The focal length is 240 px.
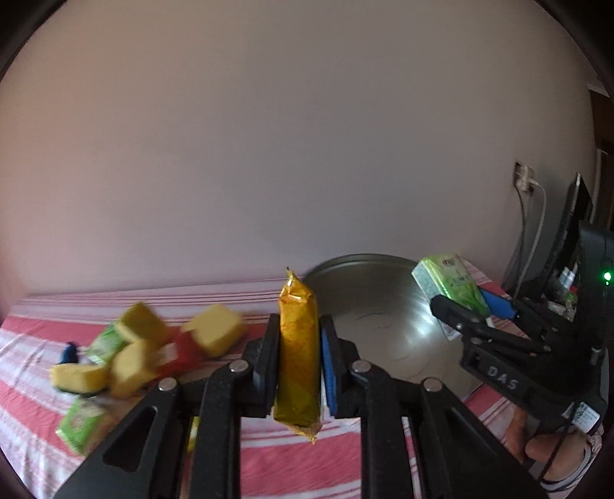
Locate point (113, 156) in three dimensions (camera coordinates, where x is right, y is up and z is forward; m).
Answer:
(-0.266, 0.148, 0.229)

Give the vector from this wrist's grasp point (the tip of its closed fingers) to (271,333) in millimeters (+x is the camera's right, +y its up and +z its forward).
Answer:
(-13, 5, -35)

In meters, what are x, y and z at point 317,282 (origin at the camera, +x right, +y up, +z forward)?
(0.020, -0.030, 0.335)

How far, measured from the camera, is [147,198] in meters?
0.280

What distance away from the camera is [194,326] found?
9.98 inches

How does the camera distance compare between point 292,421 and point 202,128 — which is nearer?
point 292,421

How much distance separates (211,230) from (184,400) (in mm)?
309

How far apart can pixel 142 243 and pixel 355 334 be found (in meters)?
0.345

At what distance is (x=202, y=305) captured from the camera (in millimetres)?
337

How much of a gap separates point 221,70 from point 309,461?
450 millimetres

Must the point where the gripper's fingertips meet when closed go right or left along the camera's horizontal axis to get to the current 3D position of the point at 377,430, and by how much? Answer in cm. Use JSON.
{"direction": "right", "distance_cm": 1.9}

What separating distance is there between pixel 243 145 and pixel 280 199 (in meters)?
0.100

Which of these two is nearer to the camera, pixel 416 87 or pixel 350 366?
pixel 350 366

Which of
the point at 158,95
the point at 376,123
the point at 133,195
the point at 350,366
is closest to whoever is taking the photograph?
the point at 350,366

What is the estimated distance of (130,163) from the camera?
246mm

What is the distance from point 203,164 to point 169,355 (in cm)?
24.5

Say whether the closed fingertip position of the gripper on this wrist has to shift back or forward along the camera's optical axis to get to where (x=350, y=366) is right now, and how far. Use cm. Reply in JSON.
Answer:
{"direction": "back", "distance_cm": 5.5}

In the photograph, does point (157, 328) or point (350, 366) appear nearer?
point (350, 366)

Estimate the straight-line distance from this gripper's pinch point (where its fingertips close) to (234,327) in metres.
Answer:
0.160

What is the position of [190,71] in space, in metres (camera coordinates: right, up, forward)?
(-0.147, 0.248, 0.210)

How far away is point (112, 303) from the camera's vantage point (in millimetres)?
305

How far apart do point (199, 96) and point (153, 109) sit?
6.6cm

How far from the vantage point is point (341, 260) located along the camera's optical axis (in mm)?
359

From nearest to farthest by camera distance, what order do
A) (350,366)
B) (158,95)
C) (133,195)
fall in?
(350,366) < (158,95) < (133,195)

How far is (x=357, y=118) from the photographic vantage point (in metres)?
0.313

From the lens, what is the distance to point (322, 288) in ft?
1.105

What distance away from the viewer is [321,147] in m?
0.324
